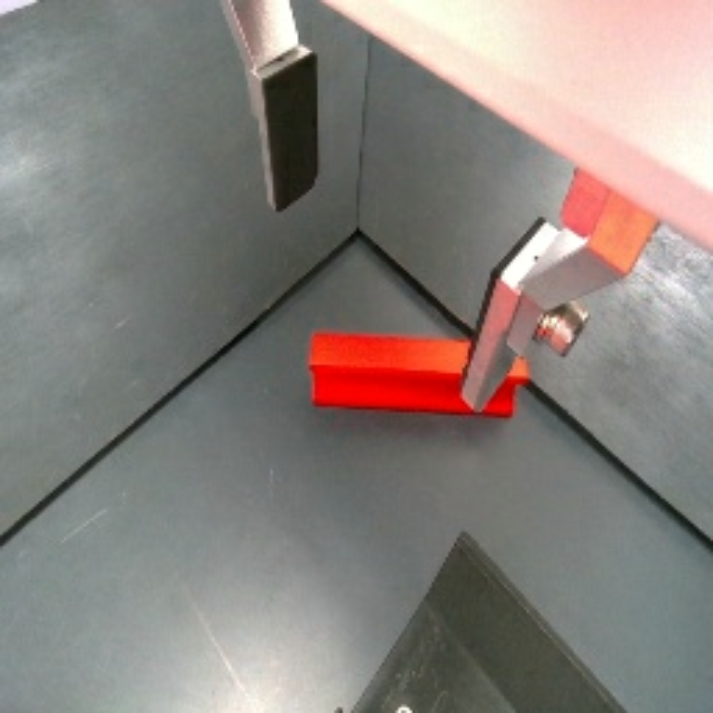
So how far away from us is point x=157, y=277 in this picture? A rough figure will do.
0.32 m.
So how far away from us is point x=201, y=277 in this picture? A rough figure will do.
0.34 m.
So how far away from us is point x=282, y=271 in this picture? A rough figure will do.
0.37 m.
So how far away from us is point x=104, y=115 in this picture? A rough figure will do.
0.30 m.
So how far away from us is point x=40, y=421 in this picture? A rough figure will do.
0.28 m.
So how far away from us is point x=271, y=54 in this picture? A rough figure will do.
0.12 m.
